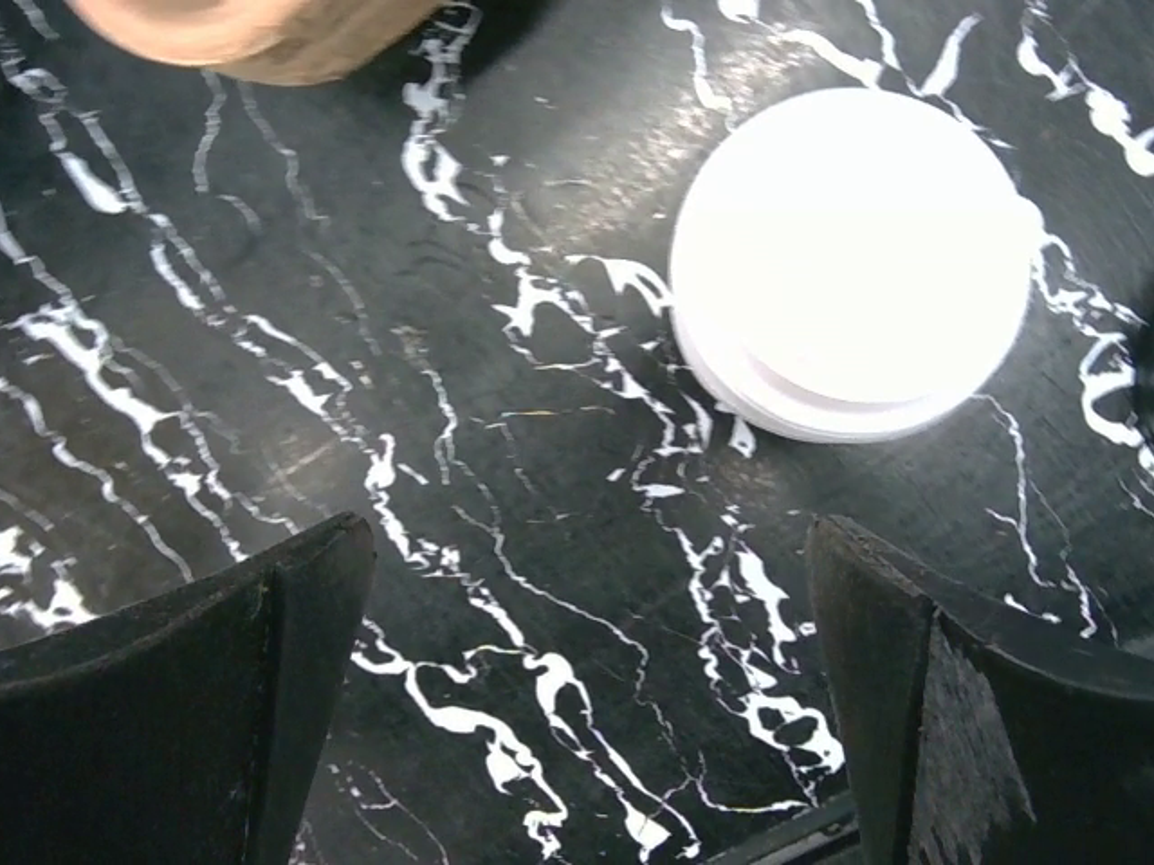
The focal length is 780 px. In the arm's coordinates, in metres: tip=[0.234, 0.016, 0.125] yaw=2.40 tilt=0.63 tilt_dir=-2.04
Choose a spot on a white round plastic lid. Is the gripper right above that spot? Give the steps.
White round plastic lid: at (860, 229)
Going straight down, the gripper lands at: (663, 402)
Gap right in the picture ≈ 0.053 m
Gap up in the picture ≈ 0.056 m
Picture right, in the arm's axes = (cos(yaw), sin(yaw)) = (cos(2.40), sin(2.40)) = (-0.737, 0.675)
Picture up, in the arm's axes = (-sin(yaw), cos(yaw)) = (-0.675, -0.737)
Move = gap right × picture right + gap up × picture up = 0.053 × (-0.737, 0.675) + 0.056 × (-0.675, -0.737) = (-0.077, -0.005) m
New position = tip + move = (0.234, 0.016) + (-0.077, -0.005) = (0.157, 0.011) m
Length of the move = √((-0.077)² + (-0.005)²) = 0.077 m
Lined up (within 0.02 m)? 0.077 ≥ 0.02, so no
